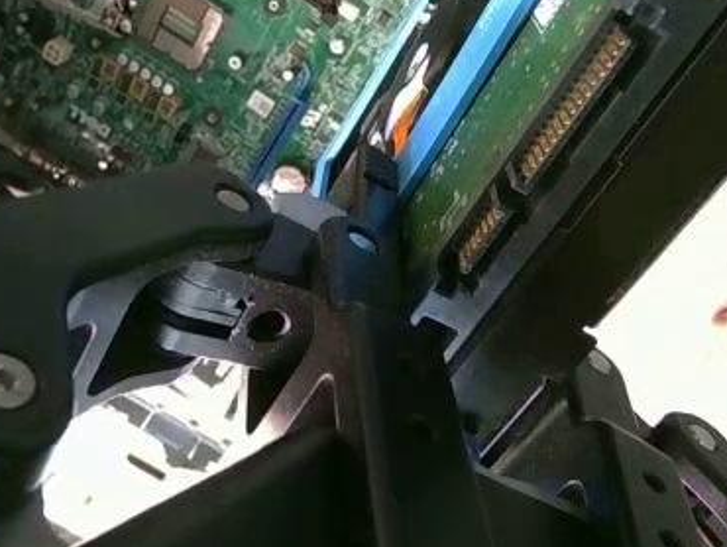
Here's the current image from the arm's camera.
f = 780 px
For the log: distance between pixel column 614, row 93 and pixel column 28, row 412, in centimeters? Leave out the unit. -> 7.8
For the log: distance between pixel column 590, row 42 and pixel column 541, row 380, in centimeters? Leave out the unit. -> 5.1
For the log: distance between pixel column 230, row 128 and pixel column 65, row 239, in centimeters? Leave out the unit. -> 36.9
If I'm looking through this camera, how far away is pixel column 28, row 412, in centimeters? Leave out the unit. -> 6.8
